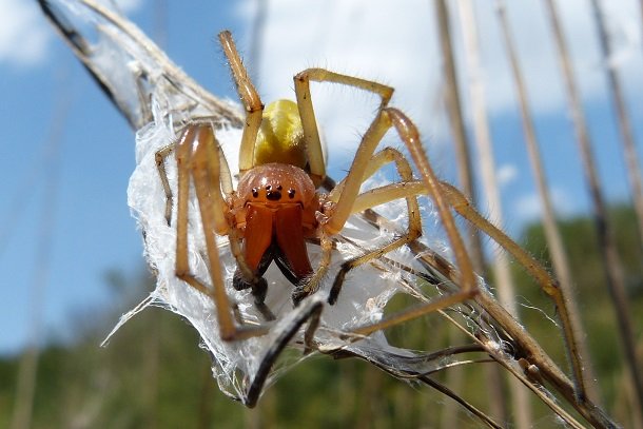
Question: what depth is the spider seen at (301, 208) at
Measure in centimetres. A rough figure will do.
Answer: 6 centimetres

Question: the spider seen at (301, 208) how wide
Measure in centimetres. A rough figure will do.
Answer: 2 centimetres

